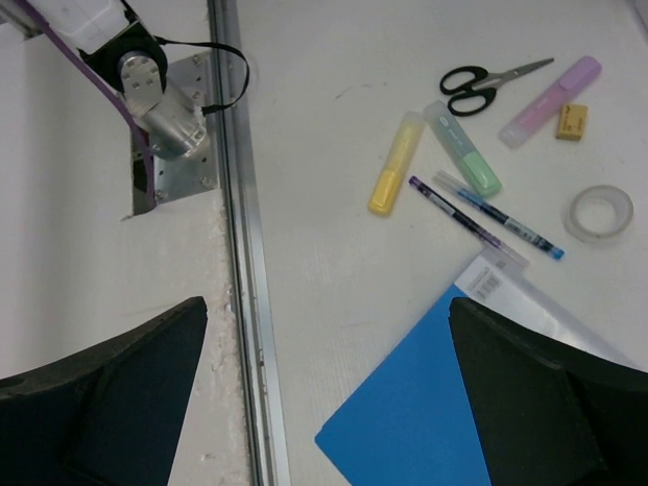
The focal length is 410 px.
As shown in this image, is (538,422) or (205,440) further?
(205,440)

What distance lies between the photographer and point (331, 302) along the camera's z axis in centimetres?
41.8

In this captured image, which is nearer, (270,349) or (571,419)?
(571,419)

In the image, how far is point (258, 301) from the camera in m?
0.442

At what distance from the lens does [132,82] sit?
1.299ft

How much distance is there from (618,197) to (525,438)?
0.349 m

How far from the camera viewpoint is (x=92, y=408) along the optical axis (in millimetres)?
80

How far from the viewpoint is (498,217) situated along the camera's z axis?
38.7 cm

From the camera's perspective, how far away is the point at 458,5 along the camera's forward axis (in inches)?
18.31

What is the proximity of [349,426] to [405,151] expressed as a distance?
27.7 cm

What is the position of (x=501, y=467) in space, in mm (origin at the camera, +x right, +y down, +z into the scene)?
(46, 59, 105)

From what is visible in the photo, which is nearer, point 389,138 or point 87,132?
point 389,138

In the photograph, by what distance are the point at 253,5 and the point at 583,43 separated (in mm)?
407

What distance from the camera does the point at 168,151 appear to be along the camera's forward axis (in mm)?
502

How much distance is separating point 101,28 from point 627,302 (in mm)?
511

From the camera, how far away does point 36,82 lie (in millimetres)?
625

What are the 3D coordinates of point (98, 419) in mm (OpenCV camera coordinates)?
(-45, 35, 82)

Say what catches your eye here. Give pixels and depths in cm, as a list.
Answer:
- blue folder [410,429]: 36.4 cm
- rail [243,304]: 44.5 cm
